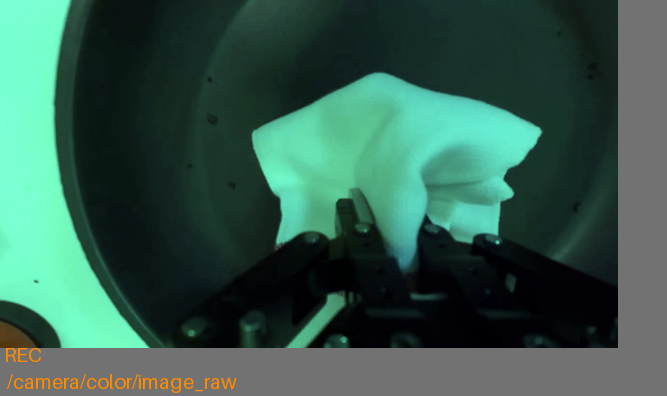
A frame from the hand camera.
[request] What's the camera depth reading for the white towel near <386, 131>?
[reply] The camera is 140 millimetres from the white towel near <386, 131>.
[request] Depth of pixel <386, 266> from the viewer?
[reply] 100 millimetres from the camera.
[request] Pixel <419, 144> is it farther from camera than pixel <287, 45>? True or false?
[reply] false
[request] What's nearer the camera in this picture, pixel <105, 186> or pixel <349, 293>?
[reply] It's pixel <349, 293>.
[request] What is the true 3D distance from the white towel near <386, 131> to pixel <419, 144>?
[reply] Roughly 14 millimetres in a straight line.
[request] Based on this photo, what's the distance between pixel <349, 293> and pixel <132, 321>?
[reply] Roughly 110 millimetres in a straight line.
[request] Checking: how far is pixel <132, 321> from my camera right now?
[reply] Around 165 millimetres.
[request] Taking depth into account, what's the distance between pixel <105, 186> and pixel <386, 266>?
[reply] Best guess: 129 millimetres.
